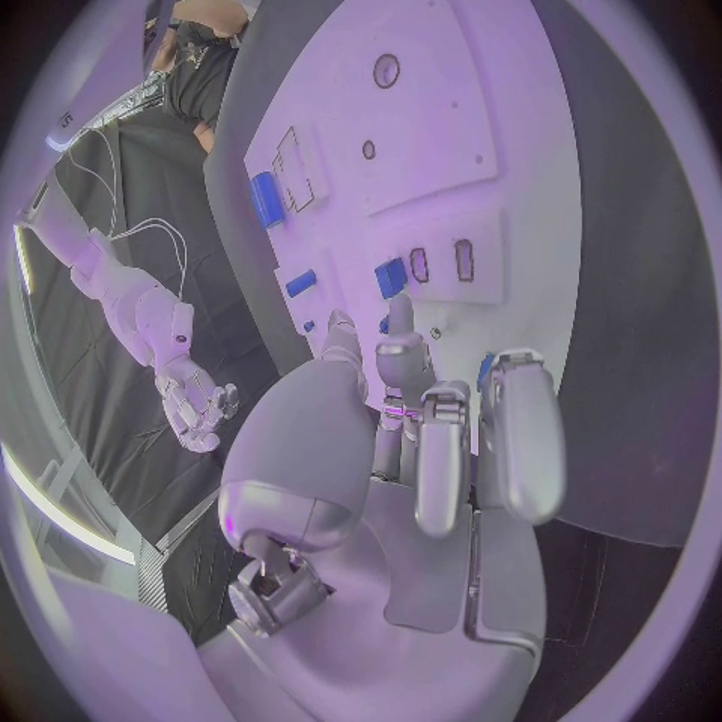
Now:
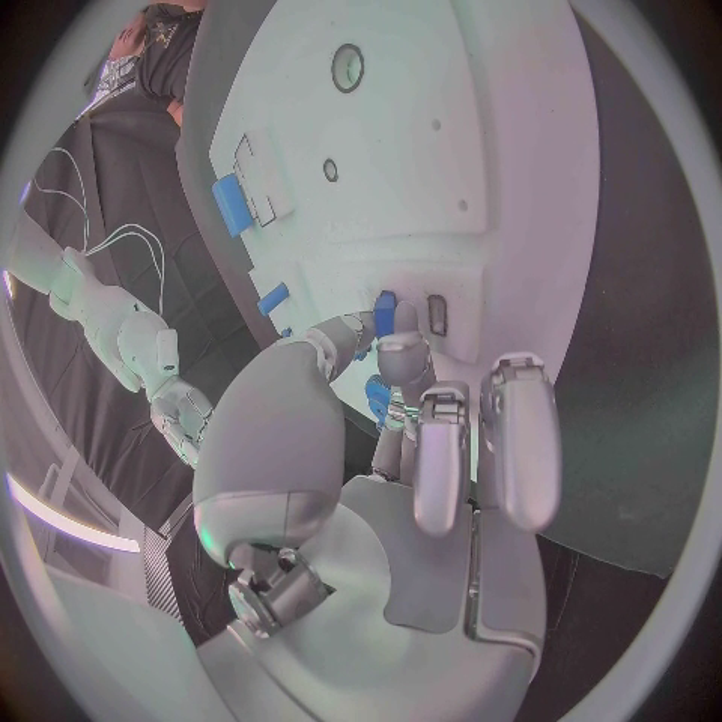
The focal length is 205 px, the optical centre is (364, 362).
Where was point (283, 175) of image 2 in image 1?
[322, 163]
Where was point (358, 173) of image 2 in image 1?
[393, 148]
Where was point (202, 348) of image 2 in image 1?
[215, 364]
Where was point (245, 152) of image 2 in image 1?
[290, 143]
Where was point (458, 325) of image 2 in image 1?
[483, 266]
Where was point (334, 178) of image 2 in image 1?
[372, 156]
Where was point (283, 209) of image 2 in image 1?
[321, 191]
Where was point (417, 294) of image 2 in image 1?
[445, 243]
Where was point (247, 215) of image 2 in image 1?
[280, 210]
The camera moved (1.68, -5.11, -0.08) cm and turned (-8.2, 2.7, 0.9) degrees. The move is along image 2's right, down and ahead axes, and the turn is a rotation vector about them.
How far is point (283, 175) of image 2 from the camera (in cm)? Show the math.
Same point in image 1: (322, 163)
Lens distortion: too large to triangulate
Estimated depth ≈ 13.9 cm
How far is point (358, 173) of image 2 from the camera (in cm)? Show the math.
Same point in image 1: (393, 148)
Lens distortion: too large to triangulate
Estimated depth ≈ 9.8 cm
